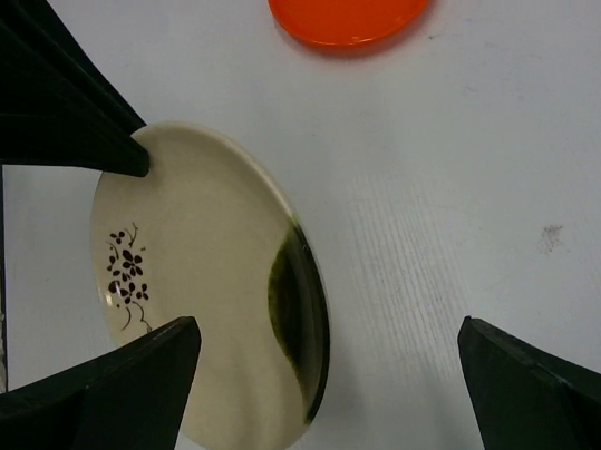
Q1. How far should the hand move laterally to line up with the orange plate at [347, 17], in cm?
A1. 1.6 right

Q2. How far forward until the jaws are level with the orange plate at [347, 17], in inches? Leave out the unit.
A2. 13.0

